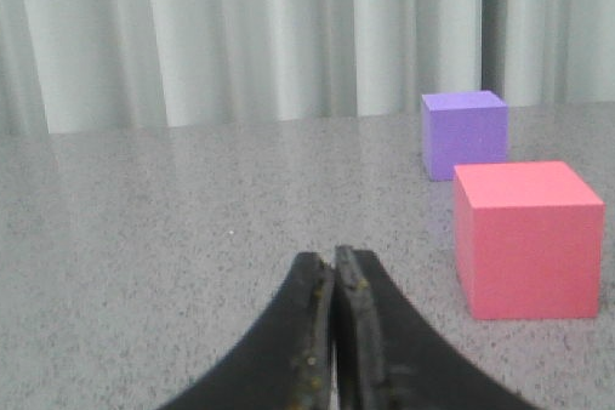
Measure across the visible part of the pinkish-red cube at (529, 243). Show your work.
Actual size ≈ 8.2 cm
Edges: (528, 163), (531, 318)
Size in pixels = √((531 − 528)² + (318 − 163)²) = 155 px
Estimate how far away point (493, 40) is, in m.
0.72
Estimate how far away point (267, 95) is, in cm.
73.4
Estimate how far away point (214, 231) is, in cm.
41.9
